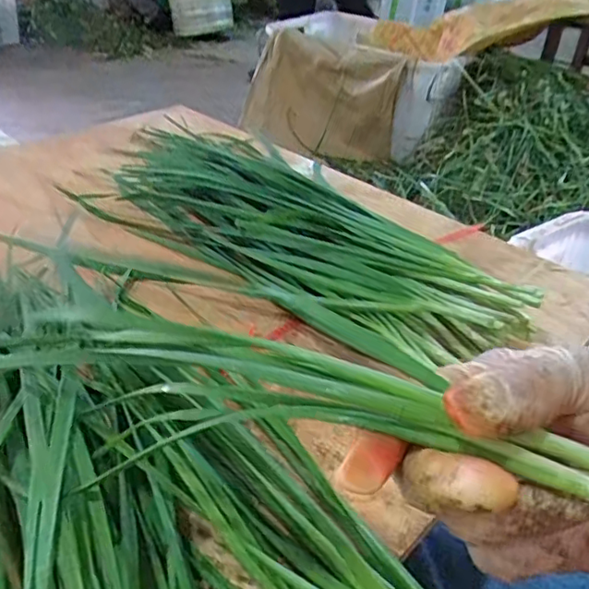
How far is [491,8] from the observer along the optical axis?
1501mm

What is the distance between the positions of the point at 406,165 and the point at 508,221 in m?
0.344

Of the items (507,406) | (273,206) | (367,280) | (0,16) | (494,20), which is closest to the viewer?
(507,406)

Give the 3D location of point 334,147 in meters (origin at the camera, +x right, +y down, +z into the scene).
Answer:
(0.127, -0.464, 1.858)

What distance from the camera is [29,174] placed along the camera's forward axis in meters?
0.612

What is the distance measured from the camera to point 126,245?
512 millimetres

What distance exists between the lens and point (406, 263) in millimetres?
440

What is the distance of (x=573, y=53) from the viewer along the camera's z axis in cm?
177.5

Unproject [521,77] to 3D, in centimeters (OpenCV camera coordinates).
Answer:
(62.3, -59.7, 161.8)

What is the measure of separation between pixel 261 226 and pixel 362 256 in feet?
0.312

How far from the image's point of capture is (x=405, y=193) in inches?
66.31

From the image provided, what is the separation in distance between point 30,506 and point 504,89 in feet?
5.435

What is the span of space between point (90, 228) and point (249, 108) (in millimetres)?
1443

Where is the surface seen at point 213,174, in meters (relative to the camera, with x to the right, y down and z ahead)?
(-0.076, -0.113, 0.551)

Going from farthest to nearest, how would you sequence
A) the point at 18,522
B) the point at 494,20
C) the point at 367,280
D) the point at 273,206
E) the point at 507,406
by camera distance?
the point at 494,20 > the point at 273,206 > the point at 367,280 > the point at 18,522 > the point at 507,406

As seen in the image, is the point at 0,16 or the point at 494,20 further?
the point at 0,16

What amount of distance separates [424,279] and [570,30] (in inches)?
61.44

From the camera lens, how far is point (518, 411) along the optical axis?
165 mm

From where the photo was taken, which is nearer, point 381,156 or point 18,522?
point 18,522

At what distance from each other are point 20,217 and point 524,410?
0.489m

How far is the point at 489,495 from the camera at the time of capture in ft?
0.522

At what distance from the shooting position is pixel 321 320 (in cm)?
42.6

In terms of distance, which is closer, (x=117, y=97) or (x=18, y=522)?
(x=18, y=522)
